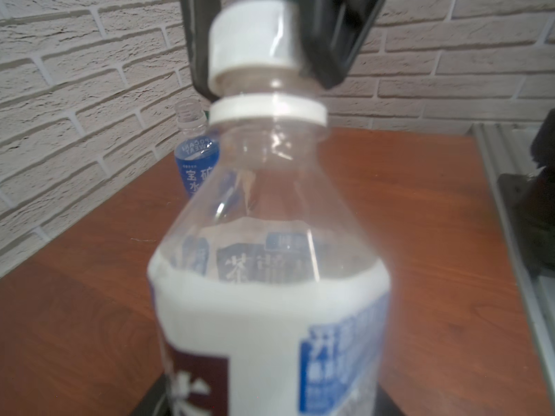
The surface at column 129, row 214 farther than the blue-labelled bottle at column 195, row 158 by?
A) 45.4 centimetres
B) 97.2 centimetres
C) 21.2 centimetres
C) 21.2 centimetres
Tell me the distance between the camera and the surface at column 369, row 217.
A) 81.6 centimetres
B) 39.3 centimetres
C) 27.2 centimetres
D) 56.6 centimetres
B) 39.3 centimetres
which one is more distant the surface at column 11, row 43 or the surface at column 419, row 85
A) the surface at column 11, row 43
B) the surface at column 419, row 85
B) the surface at column 419, row 85
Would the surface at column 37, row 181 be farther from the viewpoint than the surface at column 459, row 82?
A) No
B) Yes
A) No
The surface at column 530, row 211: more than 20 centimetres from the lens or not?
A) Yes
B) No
A) Yes
